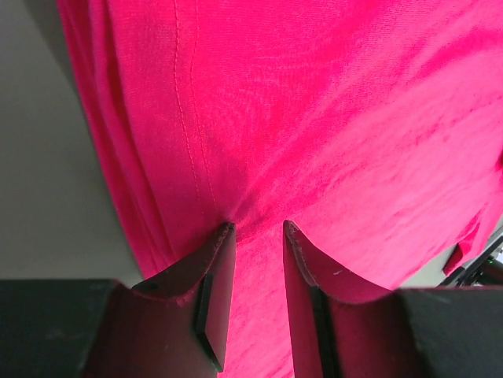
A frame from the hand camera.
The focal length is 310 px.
Q1. Along the approach vector, what's the offset from the TCP to the cloth at pixel (314,118)? Round it. Reply in plain English.
A1. 4 cm more.

Q2. left or right of the jaws: the cloth at pixel (314,118)
Reply in plain English.
A2. Easy: right.

